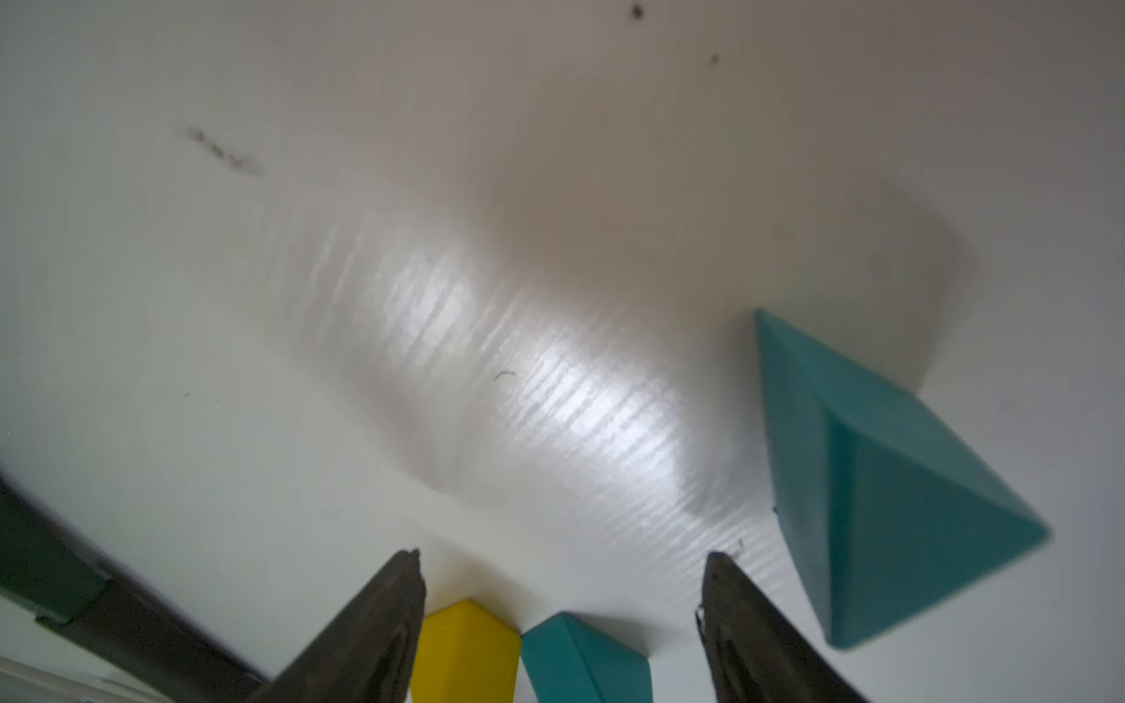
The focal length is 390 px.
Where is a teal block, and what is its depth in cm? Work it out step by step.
Location: (580, 665)
Opposite edges: (522, 657), (645, 657)
Size in the image = 645 - 522 = 123 px
True size ≈ 4.4 cm
Depth = focal length * true size / size in the image = 390 * 4.4 / 123 = 14.0 cm
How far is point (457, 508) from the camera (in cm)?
11.0
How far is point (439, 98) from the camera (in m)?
0.060
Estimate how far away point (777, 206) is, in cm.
6.3
